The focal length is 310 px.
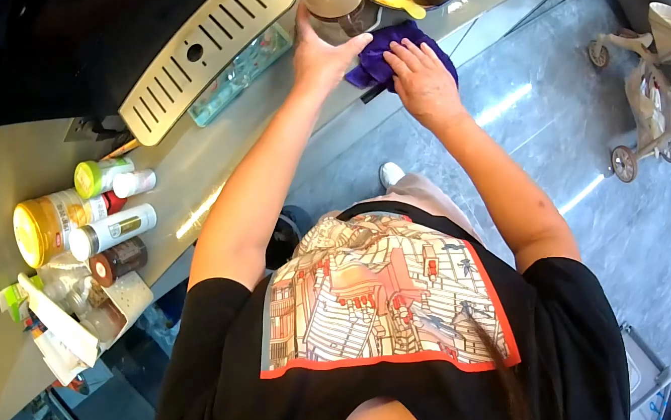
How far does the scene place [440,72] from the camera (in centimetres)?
39.7

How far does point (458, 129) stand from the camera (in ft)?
1.300

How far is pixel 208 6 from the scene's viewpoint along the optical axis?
0.298m

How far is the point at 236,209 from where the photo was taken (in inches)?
13.14

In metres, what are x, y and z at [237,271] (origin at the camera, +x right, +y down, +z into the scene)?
(-0.104, 0.064, 0.311)

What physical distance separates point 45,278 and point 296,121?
68.4cm

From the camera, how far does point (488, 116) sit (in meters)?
1.164

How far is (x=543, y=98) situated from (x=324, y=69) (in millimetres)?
1234

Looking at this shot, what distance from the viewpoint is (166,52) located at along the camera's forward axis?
31.8cm

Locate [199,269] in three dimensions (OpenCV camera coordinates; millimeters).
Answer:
(-148, 63, 308)

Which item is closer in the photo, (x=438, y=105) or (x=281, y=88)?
(x=438, y=105)

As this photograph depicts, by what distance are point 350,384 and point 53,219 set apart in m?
0.550

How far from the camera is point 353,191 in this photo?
53.41 inches

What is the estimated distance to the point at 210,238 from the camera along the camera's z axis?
1.059 feet

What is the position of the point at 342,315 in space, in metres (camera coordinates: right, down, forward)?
(0.006, 0.086, 0.243)

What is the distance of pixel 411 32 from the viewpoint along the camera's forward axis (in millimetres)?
423

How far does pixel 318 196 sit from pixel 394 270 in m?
1.142

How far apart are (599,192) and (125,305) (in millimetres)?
1851

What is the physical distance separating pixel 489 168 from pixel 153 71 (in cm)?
45.3
